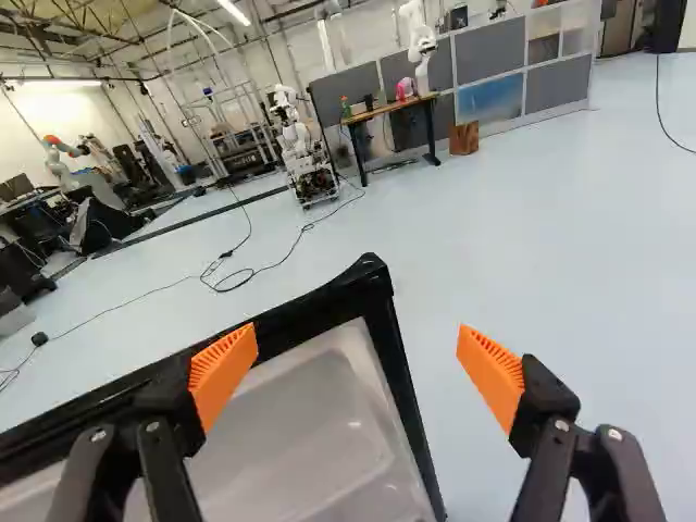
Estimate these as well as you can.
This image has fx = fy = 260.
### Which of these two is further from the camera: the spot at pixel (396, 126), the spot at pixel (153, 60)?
The farther one is the spot at pixel (153, 60).

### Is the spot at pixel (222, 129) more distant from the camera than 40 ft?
Nope

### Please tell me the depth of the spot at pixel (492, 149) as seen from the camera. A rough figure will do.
Roughly 10 ft from the viewpoint.

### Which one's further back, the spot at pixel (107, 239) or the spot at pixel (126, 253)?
The more distant is the spot at pixel (107, 239).

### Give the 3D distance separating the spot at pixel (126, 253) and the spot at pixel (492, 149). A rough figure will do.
About 16 ft apart.

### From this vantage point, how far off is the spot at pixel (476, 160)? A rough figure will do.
About 9 ft from the camera.

